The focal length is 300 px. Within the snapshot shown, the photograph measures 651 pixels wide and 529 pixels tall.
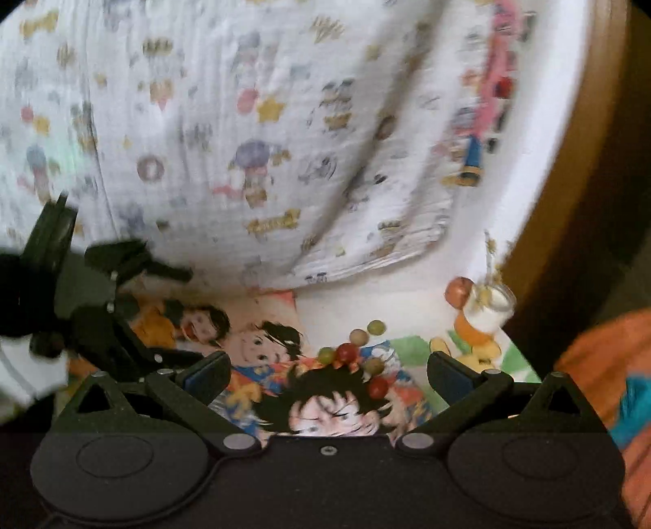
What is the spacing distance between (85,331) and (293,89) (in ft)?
1.005

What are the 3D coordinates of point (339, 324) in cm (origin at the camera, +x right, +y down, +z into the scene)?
(1.7, 7.0, 48.9)

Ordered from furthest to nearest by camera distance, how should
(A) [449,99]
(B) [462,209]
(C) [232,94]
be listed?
1. (B) [462,209]
2. (A) [449,99]
3. (C) [232,94]

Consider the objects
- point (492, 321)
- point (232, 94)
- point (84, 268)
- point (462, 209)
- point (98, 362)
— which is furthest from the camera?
point (462, 209)

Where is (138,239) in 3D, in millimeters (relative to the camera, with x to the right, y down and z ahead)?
(-247, -54, 337)

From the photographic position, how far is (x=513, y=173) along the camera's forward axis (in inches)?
18.34

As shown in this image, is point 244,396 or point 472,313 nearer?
point 244,396

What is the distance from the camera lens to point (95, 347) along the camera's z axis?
0.187 m

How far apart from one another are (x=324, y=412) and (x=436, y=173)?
36.1 centimetres

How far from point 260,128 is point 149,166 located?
5.28 inches

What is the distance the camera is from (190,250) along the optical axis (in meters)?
0.375

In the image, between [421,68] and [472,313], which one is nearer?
[421,68]

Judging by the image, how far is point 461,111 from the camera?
1.119ft

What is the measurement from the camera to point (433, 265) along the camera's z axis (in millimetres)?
563

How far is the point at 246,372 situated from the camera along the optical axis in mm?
384

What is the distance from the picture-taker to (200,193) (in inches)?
12.93

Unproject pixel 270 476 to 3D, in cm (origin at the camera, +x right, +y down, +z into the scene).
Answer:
(-1.0, 3.4, 4.4)

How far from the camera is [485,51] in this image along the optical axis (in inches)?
11.22

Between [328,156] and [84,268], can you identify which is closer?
[84,268]

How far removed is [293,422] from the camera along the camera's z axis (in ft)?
1.134

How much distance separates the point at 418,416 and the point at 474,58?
0.491 metres

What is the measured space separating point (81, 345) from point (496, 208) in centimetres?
64.5

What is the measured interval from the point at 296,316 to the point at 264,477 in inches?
17.43
